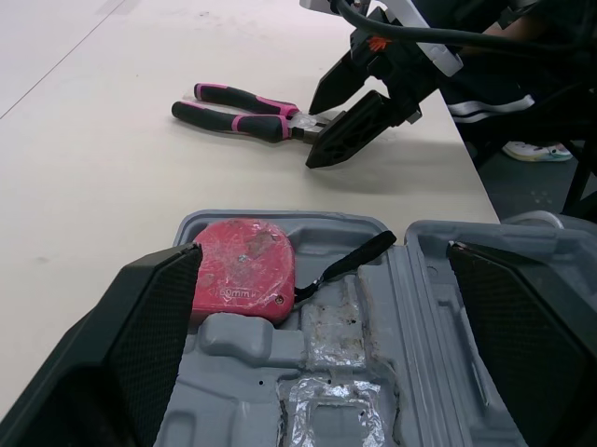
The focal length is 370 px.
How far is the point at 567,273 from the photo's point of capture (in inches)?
8.70

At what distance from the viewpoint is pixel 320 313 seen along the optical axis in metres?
0.19

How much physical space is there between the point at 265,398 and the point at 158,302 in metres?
0.11

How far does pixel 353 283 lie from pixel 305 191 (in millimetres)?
96

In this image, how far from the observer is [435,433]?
0.15 metres

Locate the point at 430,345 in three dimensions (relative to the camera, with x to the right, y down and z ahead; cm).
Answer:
(6.3, 5.7, 17.2)

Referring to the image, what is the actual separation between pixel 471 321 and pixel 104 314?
0.08 m

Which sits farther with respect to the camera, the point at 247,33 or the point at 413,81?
the point at 247,33

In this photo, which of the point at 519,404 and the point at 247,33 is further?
the point at 247,33

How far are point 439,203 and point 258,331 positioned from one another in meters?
0.17

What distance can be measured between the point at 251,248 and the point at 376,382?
9.2 centimetres

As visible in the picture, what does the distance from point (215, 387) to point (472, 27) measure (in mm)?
239

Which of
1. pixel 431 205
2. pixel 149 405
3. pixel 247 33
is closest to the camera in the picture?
pixel 149 405

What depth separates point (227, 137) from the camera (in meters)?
0.32

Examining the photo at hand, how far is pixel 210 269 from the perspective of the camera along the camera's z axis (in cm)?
19.1

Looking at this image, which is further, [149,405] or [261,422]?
[261,422]

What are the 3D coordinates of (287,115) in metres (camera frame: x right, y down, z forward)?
(-0.008, -0.095, 0.321)

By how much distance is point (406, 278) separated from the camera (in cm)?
19.4

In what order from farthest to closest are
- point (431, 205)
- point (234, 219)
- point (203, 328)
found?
point (431, 205), point (234, 219), point (203, 328)

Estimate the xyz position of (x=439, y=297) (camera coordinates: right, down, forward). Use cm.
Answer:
(7.8, 4.0, 20.0)

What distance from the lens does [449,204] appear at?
0.27 meters

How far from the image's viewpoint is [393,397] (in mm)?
164

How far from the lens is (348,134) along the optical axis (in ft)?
0.85
